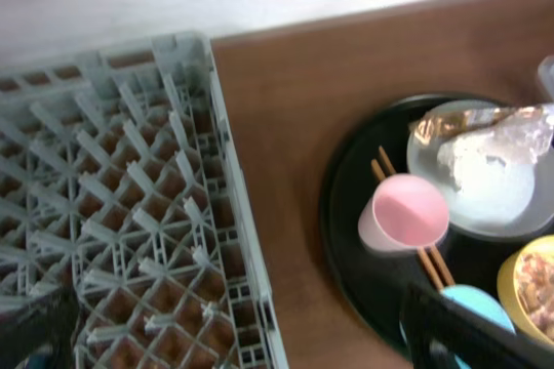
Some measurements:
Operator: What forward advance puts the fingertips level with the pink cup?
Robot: 247 millimetres
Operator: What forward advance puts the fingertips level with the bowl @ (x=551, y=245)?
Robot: 234 millimetres
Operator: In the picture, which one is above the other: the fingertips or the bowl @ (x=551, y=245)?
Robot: the bowl @ (x=551, y=245)
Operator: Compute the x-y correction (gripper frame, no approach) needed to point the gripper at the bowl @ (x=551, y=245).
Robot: 348 millimetres right, 152 millimetres down
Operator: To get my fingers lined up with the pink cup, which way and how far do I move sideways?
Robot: 180 millimetres right
